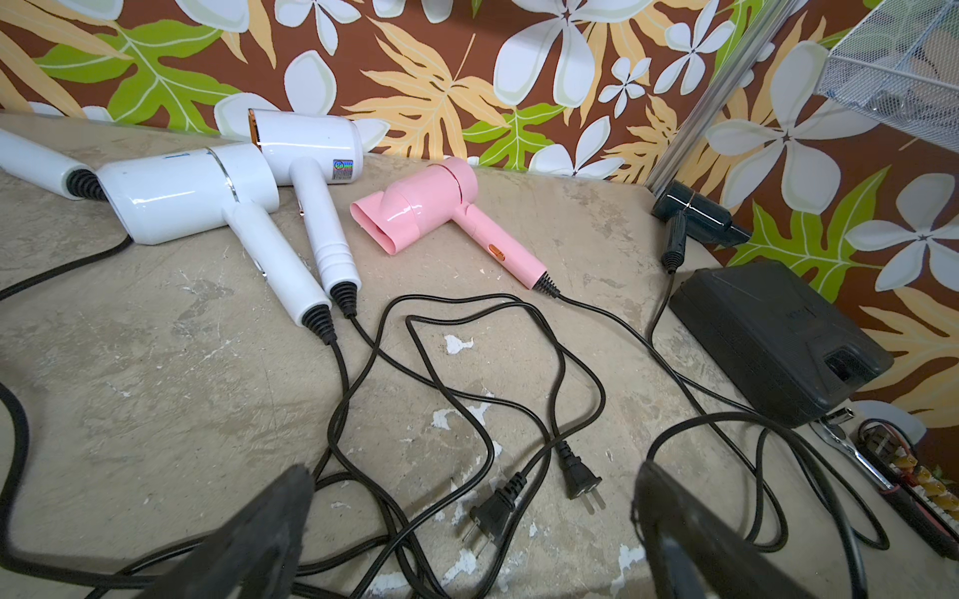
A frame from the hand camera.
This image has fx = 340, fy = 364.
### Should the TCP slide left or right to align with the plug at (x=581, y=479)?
Right, no doubt.

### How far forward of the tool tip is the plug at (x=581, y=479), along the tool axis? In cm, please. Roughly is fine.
Roughly 12 centimeters.

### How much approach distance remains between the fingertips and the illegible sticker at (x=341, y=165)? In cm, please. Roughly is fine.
36 centimeters forward.

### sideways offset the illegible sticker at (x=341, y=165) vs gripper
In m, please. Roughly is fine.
That's 0.16 meters to the left.

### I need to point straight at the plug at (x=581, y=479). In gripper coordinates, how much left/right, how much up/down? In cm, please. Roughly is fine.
Move 8 centimeters to the right and 16 centimeters down.

